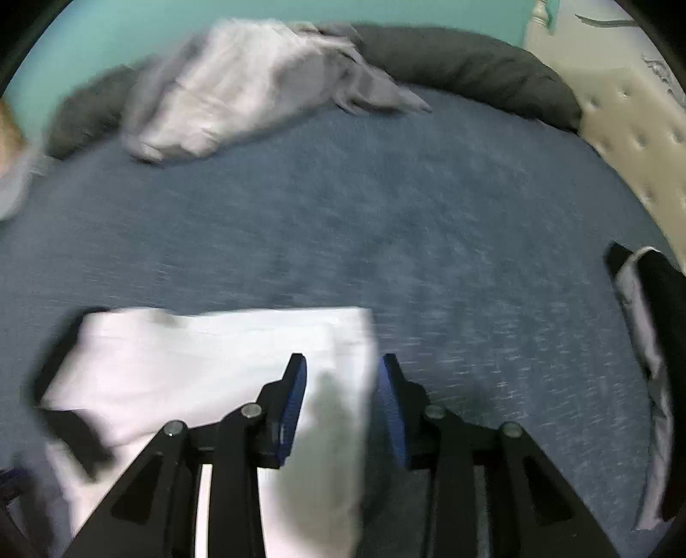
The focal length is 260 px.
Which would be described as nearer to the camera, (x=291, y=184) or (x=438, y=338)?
(x=438, y=338)

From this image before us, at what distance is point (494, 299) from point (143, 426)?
0.960 ft

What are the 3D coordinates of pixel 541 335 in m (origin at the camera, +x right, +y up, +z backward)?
(0.175, -0.034, -0.184)

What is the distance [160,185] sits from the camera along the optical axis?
1.028 feet

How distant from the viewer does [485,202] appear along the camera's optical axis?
0.276 metres

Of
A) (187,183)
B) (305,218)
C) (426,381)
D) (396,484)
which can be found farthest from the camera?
(187,183)

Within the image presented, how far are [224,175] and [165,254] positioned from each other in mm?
145

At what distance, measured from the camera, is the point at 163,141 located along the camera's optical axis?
0.964 feet

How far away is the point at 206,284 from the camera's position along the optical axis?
0.218 m

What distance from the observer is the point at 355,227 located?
251 mm

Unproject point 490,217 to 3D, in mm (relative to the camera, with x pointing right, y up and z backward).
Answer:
(169, 89, -261)

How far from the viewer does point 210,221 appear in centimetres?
26.3

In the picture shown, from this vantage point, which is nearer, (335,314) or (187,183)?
(335,314)

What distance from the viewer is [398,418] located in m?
0.077

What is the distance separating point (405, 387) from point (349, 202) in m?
0.225

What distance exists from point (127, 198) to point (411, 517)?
0.529 metres

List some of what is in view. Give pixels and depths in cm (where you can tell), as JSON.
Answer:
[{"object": "dark bolster", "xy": [472, 69]}, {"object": "flat white garment", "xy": [206, 356], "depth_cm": 17.5}]

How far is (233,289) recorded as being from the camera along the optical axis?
8.43 inches
